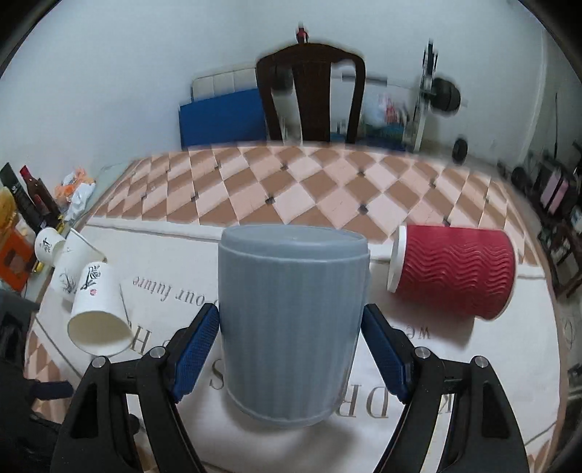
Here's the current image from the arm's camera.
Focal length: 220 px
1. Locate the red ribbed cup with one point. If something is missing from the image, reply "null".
(455, 269)
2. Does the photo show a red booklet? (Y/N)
N
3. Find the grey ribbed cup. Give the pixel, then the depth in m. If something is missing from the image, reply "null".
(291, 319), 0.09 metres
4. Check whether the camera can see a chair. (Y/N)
Y
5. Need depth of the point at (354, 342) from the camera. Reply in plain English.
About 0.10 metres.
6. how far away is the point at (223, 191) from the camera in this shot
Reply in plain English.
It's 0.32 metres away.
